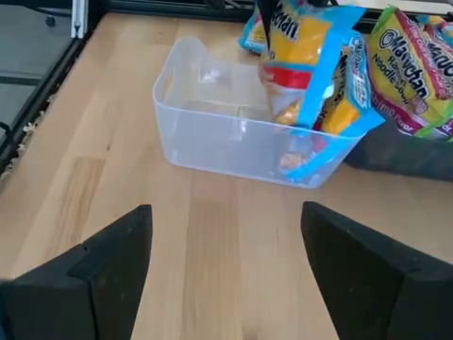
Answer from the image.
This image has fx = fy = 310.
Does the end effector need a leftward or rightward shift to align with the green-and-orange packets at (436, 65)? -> The green-and-orange packets at (436, 65)? right.
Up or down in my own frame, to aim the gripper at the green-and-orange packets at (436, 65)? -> It's up.
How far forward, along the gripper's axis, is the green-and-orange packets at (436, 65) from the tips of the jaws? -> Roughly 231 millimeters.
